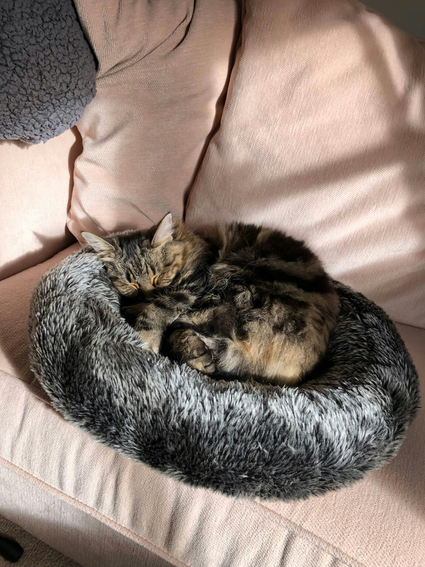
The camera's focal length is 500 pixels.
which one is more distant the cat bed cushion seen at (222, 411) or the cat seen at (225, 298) The cat.
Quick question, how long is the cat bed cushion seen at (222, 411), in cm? 48.6 centimetres.
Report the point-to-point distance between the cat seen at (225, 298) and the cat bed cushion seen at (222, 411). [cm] 20.8 centimetres.
